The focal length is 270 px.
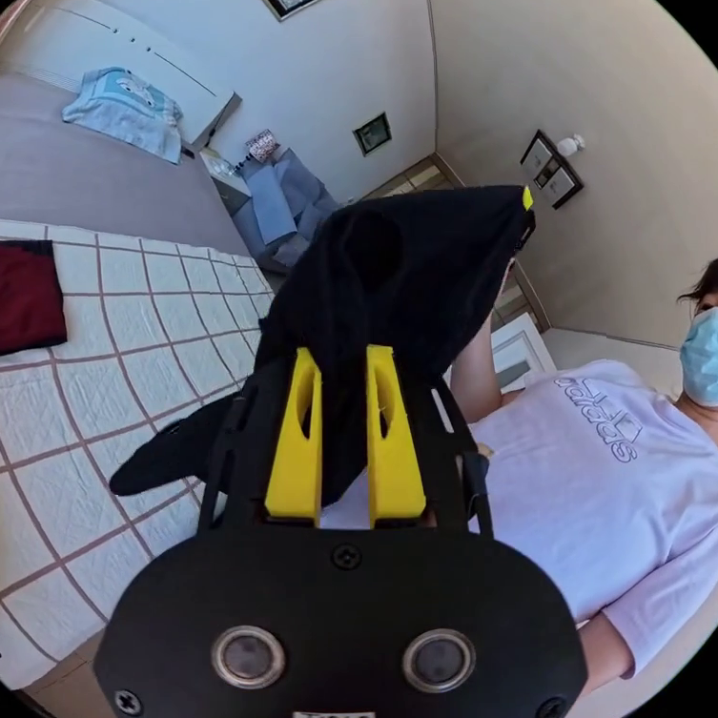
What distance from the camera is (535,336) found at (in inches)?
102.32

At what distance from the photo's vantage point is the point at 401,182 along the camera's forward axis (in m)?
4.374

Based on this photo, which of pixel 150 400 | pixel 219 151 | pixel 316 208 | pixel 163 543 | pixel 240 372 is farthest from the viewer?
pixel 316 208

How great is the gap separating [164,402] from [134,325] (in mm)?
264

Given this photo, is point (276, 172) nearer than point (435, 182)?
Yes

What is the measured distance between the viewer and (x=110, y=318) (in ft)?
1.809

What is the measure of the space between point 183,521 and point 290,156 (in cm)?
325.8

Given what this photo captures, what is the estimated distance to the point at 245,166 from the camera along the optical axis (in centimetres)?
219.5

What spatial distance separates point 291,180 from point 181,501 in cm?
316.8

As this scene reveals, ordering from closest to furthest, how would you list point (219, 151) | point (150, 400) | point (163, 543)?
point (163, 543), point (150, 400), point (219, 151)

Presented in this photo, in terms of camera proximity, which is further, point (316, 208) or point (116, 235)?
point (316, 208)

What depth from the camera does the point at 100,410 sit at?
1.438 feet

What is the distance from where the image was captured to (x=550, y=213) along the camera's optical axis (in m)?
2.474

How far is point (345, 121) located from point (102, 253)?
125.67 inches

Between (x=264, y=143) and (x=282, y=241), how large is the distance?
1.050m

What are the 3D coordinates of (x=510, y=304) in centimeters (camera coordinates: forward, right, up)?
(449.5, 284.2, 98.2)

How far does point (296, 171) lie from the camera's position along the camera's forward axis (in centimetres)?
255.8

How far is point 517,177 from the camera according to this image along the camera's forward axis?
2.625m

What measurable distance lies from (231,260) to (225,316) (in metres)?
0.459

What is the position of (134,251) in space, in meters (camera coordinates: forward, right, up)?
(0.721, -0.830, 0.401)

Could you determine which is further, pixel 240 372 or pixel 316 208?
pixel 316 208

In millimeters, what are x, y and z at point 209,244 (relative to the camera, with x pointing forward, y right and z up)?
(1190, -785, 606)

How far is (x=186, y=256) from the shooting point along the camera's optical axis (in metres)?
0.992
